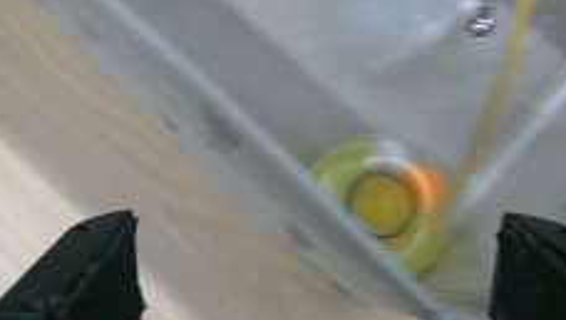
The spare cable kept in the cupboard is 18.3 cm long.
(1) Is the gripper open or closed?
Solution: The gripper is open.
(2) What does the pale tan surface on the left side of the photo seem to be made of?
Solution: Light-coloured wood
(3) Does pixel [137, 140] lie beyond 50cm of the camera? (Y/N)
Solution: N
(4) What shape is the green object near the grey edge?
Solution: Round, like a ring
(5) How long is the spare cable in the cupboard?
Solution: 18.3 cm
